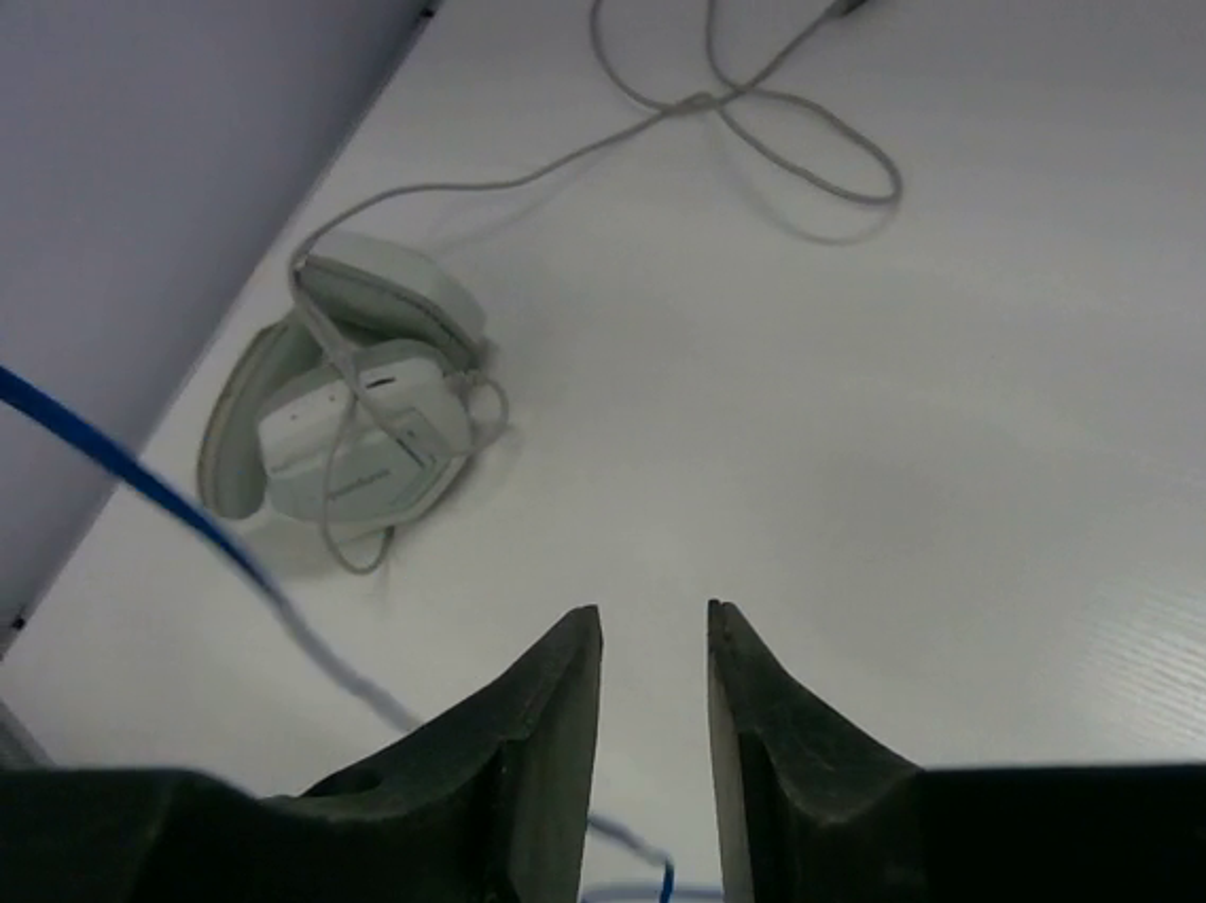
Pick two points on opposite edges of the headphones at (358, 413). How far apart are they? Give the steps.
Physical size: about 15.7 cm
Endpoints: (286, 526), (448, 275)
Apparent size = sqrt((448 - 286)^2 + (526 - 275)^2) = 299 px
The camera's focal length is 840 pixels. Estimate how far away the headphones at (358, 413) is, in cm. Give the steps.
Depth = focal length * physical size / apparent size = 840 * 15.7 / 299 = 44.1 cm
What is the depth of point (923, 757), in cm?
32.3
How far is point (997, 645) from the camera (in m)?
0.327
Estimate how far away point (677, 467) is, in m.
0.420
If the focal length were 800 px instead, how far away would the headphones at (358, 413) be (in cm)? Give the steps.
Depth = focal length * physical size / apparent size = 800 * 15.7 / 299 = 42.0 cm
